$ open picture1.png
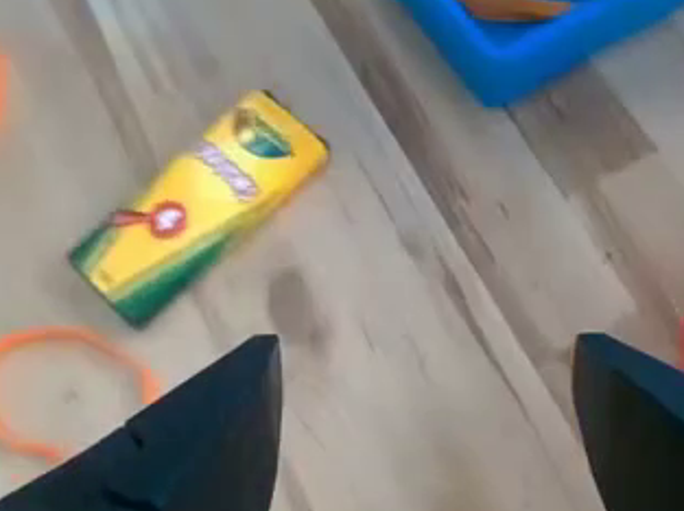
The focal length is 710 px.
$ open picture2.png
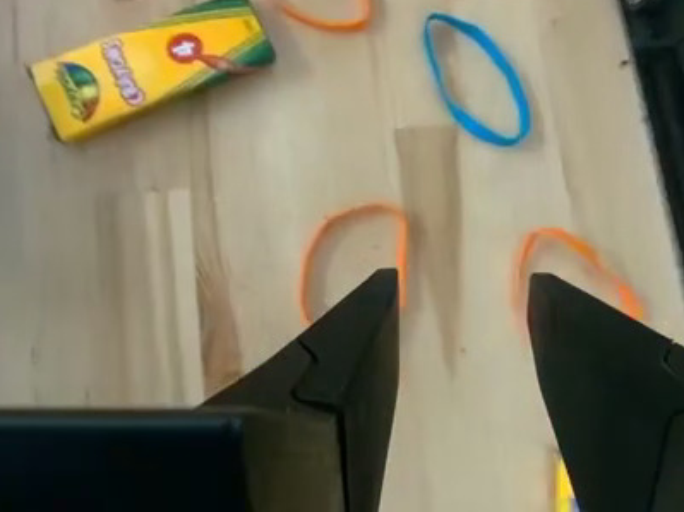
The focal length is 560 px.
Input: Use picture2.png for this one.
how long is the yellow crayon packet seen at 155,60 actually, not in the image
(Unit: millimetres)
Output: 98
